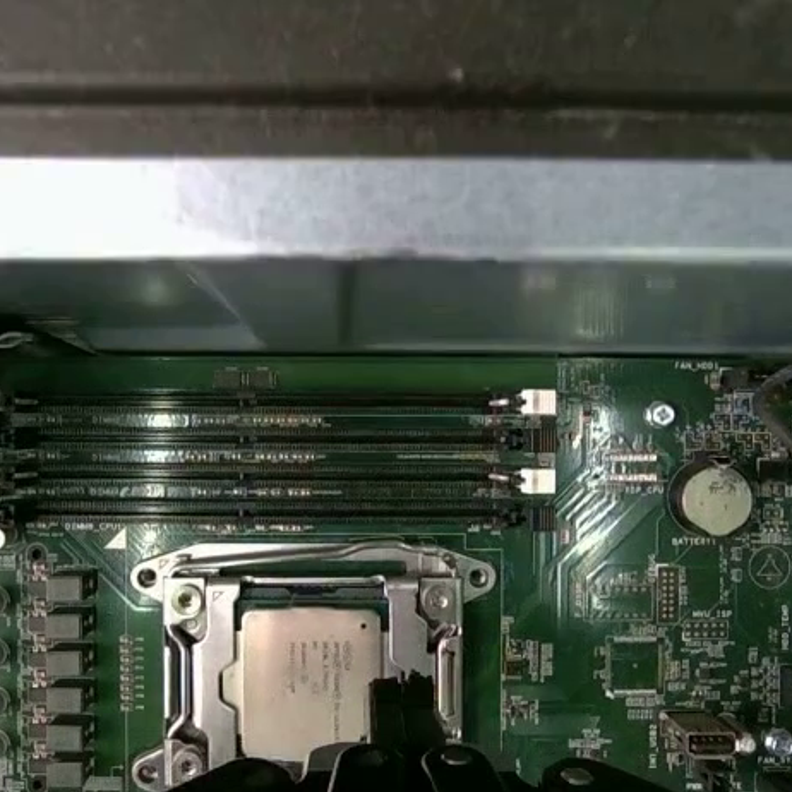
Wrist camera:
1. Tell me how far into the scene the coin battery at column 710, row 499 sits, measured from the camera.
18.8 centimeters from the camera.
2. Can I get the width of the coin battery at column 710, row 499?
About 2.3 centimeters.
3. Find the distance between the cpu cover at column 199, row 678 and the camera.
The depth is 18.7 centimeters.
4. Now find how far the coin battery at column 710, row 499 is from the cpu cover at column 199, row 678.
It comes to 15.0 centimeters.
